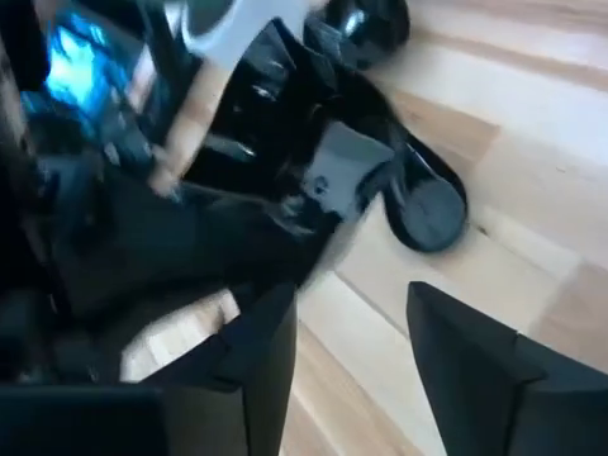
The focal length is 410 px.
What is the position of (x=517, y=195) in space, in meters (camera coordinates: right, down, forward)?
(0.116, -0.018, 0.219)

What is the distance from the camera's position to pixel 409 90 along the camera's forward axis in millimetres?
282

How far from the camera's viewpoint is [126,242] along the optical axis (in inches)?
5.46

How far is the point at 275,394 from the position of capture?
7.9 cm

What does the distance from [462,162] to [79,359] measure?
0.715 feet

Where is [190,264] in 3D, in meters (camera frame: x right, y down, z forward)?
(-0.041, 0.013, 0.150)

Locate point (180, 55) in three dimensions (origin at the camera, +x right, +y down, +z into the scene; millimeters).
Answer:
(-141, -198, 475)

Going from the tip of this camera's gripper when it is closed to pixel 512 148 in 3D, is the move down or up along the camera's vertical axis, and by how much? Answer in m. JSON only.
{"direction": "up", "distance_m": 0.065}

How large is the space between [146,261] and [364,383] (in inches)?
6.73

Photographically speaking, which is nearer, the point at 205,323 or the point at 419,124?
the point at 419,124

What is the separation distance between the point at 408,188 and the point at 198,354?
0.21 meters

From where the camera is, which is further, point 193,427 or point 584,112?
point 584,112

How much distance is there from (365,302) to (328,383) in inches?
2.39

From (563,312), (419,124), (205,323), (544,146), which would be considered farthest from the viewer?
(205,323)

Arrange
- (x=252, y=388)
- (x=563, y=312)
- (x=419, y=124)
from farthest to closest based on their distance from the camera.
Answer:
(x=419, y=124) → (x=563, y=312) → (x=252, y=388)

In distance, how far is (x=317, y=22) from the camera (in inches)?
12.54

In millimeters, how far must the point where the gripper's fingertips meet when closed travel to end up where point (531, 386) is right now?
56

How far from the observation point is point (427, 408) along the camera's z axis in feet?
0.74

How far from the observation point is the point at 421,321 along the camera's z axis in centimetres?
9.4

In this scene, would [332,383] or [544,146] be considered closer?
[544,146]

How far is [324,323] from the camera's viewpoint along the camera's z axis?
28.8 cm

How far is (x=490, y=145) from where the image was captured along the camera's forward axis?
23.5 cm

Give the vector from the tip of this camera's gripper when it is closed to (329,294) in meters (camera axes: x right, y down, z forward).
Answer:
(0.005, 0.027, 0.182)

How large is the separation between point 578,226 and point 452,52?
138mm

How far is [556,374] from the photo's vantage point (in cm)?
5.9

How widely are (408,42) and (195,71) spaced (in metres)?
0.29

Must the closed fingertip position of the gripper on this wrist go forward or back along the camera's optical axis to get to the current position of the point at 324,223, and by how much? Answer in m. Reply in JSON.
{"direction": "forward", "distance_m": 0.050}
